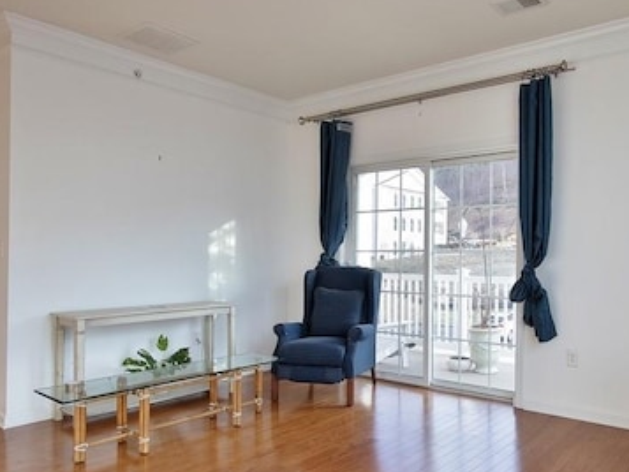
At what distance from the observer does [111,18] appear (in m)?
4.05

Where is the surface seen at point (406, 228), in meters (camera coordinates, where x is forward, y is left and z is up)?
(5.01, -0.86, 0.07)

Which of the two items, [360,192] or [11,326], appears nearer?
[11,326]

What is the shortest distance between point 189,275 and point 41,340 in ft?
4.05

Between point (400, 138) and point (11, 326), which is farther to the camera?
point (400, 138)

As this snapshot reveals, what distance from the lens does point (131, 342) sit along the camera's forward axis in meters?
4.70

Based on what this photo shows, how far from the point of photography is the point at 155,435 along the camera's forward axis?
12.4 feet

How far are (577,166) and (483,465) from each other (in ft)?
7.13

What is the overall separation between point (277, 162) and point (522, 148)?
2.70 m

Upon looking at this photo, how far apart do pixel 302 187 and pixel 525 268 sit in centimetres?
267

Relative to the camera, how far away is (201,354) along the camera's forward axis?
16.7 feet

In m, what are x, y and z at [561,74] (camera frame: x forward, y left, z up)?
(3.81, -1.80, 1.18)

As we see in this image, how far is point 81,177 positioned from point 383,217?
247 cm

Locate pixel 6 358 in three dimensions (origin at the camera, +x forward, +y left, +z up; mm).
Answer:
(4182, 2054, -847)

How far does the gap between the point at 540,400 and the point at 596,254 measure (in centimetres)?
117

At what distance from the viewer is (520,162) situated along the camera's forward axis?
3925mm

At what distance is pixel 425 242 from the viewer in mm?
4806

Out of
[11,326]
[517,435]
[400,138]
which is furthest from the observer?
[400,138]

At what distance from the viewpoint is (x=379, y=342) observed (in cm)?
517

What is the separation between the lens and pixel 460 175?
180 inches

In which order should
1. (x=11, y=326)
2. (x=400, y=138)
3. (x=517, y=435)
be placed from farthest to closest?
1. (x=400, y=138)
2. (x=11, y=326)
3. (x=517, y=435)

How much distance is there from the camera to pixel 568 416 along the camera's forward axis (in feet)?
12.0

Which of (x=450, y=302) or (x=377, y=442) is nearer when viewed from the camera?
(x=377, y=442)
